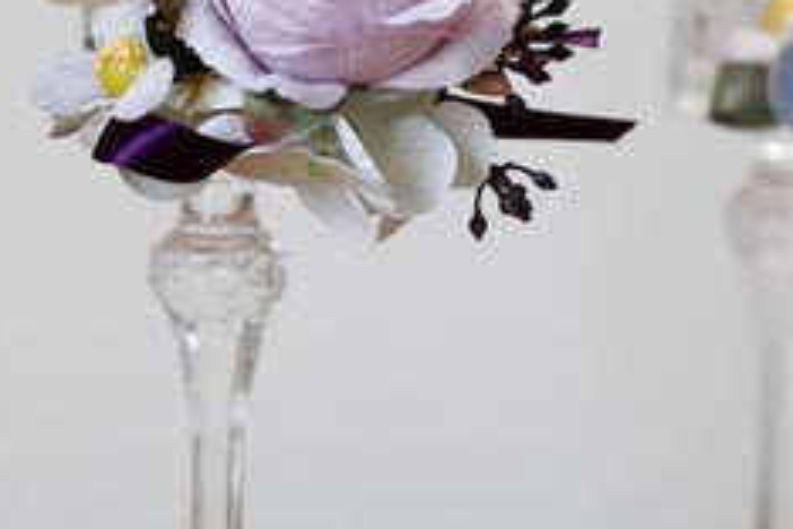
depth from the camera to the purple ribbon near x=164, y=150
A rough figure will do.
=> 90 centimeters.
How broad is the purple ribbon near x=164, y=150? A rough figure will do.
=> 1 centimeter.
